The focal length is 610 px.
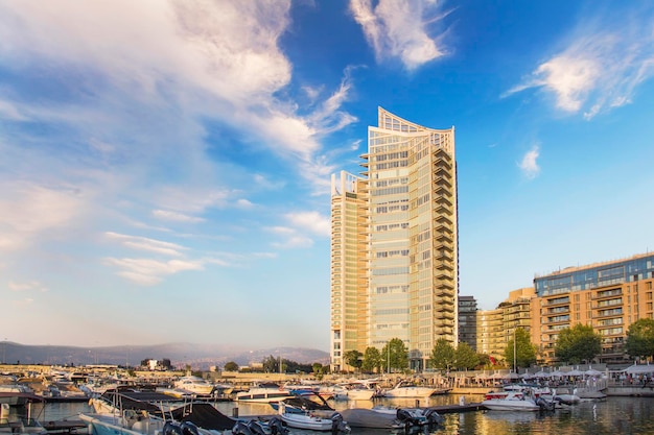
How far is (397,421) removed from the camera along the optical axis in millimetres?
54812

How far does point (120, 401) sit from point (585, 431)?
1501 inches

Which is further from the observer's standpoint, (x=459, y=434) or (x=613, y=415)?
(x=613, y=415)

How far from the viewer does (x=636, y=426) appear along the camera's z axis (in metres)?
54.9

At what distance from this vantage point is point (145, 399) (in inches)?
1789

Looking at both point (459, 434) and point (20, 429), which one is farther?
point (459, 434)

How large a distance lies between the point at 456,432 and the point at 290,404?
16232 millimetres

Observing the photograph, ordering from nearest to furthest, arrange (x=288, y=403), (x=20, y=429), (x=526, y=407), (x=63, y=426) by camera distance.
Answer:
(x=20, y=429)
(x=63, y=426)
(x=288, y=403)
(x=526, y=407)

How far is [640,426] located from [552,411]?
17.9 metres

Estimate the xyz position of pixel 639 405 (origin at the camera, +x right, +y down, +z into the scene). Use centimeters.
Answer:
(4059, 2440, 7956)

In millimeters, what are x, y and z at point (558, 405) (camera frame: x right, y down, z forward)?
(29478, 23955, 78125)

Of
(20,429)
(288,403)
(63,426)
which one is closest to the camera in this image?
(20,429)

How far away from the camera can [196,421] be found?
42906 mm

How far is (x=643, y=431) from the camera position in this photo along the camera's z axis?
51.1 meters

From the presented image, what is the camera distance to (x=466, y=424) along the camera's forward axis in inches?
2383

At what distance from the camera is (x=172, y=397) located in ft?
155

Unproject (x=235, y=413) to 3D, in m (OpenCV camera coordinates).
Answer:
(-8.71, 18.70, 58.41)

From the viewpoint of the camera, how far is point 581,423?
58938 millimetres

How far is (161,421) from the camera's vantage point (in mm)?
39375

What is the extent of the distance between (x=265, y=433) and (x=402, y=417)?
1598 centimetres

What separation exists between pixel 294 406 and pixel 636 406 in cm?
4653

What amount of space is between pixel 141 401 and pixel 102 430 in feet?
10.4
